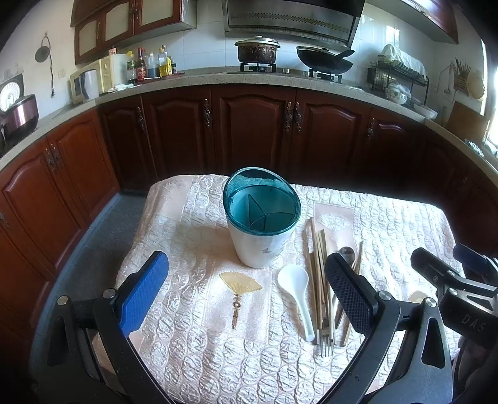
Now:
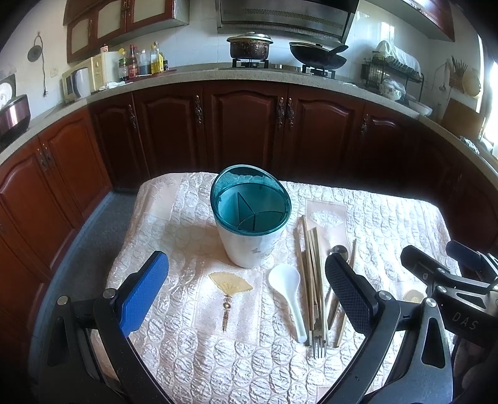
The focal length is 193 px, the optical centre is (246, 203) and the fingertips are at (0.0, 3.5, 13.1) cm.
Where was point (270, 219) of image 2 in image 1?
[280, 220]
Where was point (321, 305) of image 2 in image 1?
[329, 304]
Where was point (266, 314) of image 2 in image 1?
[275, 313]
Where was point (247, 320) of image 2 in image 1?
[257, 319]
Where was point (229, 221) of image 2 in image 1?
[241, 222]
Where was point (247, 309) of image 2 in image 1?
[257, 308]
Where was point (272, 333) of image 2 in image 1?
[280, 332]
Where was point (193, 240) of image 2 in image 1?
[204, 241]
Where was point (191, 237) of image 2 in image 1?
[201, 237]
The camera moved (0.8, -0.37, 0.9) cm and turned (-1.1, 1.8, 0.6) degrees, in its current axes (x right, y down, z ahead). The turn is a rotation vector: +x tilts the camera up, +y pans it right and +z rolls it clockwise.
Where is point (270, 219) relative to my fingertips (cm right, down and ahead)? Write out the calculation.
Match in image 1: (280, 220)
Lens distortion: small
Without the rotation = (280, 220) rotated by (1.1, -1.8, -0.6) degrees = (274, 216)
Parallax in x = 274 − 270 = 4 px, too small to triangulate
Depth ≈ 29.5 cm
Right of the camera = (x − centre x) × depth ÷ focal length = (270 − 246) × 29.5 ÷ 193 = 3.7 cm
Down from the camera = (y − centre y) × depth ÷ focal length = (219 − 203) × 29.5 ÷ 193 = 2.4 cm
Offset = (right, down, depth) − fingertips = (3.7, 2.4, 29.5) − (0.0, 3.5, 13.1) = (3.7, -1.1, 16.4) cm
Between the fingers? no
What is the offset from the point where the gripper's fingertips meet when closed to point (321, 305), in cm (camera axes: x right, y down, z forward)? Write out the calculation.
Match in image 1: (329, 304)
Lens distortion: too large to triangulate
Depth ≈ 26.5 cm
Right of the camera ≈ 12.3 cm
Down from the camera ≈ 16.6 cm
Offset = (right, down, depth) − fingertips = (12.3, 16.6, 26.5) − (0.0, 3.5, 13.1) = (12.3, 13.1, 13.4) cm
Between the fingers? no
